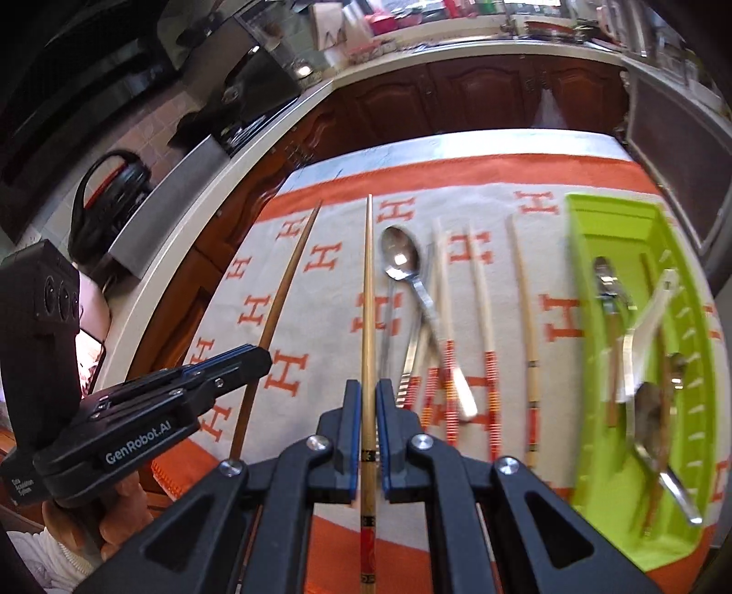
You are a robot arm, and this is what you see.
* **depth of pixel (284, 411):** 25 cm
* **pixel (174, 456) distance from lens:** 27 cm
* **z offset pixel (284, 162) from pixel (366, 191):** 26 cm
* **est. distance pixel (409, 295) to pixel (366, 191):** 21 cm
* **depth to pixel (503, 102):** 66 cm
